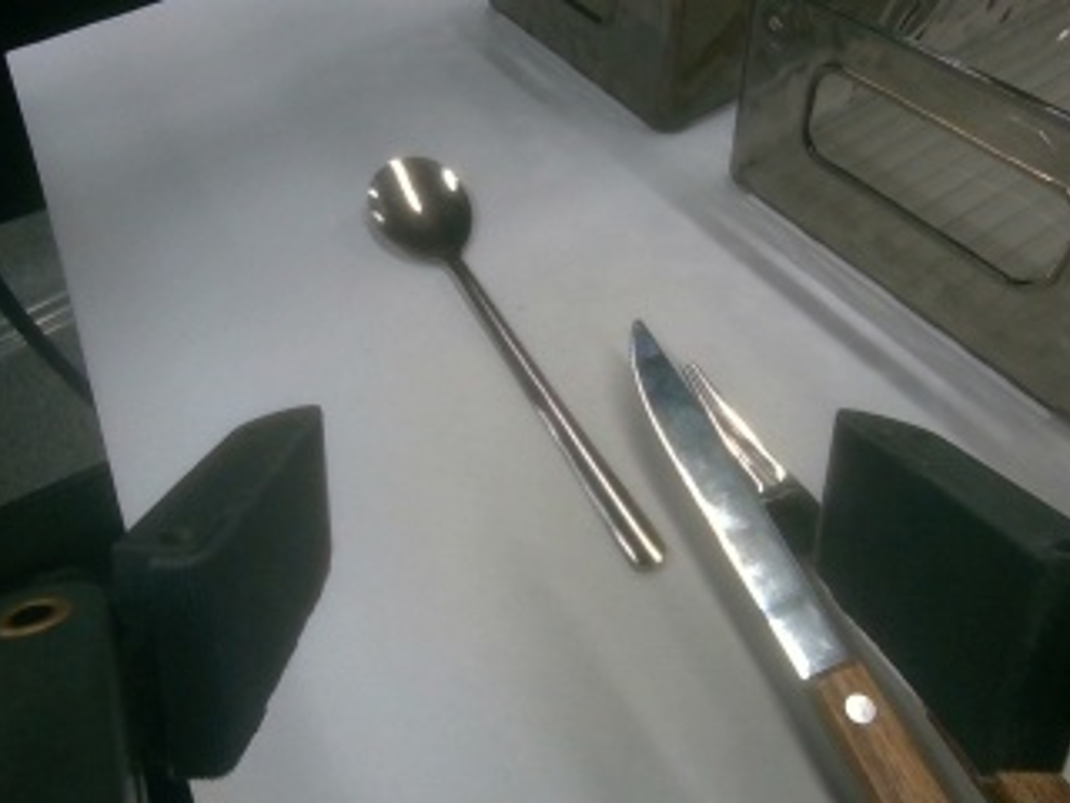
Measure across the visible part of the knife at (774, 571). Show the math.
Actual size ≈ 1.4 cm
Opposite edges: (746, 590), (794, 559)
Apparent size = √((794 − 746)² + (590 − 559)²) = 57 px
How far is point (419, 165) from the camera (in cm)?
27.9
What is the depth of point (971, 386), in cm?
20.9
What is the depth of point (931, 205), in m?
0.247
